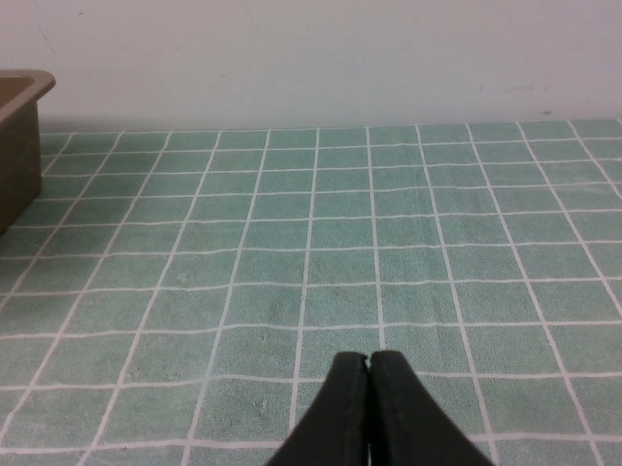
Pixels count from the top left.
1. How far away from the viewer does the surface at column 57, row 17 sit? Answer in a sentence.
The surface at column 57, row 17 is at a depth of 51.8 cm.
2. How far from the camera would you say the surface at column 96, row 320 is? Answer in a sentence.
The surface at column 96, row 320 is at a depth of 35.9 cm.
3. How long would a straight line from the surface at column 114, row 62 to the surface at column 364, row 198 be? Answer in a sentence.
The distance from the surface at column 114, row 62 to the surface at column 364, row 198 is 26.5 cm.
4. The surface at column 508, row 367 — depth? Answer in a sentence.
The camera sees the surface at column 508, row 367 at a depth of 31.0 cm.
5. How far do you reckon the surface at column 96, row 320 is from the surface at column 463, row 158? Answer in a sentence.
As the crow flies, the surface at column 96, row 320 to the surface at column 463, row 158 is 31.9 cm.
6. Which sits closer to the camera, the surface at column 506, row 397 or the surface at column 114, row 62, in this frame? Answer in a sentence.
Of the surface at column 506, row 397 and the surface at column 114, row 62, the camera is closer to the surface at column 506, row 397.
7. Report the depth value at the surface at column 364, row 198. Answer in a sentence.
The surface at column 364, row 198 has a depth from the camera of 45.8 cm.
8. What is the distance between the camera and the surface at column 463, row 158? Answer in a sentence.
The scene depth at the surface at column 463, row 158 is 50.2 cm.
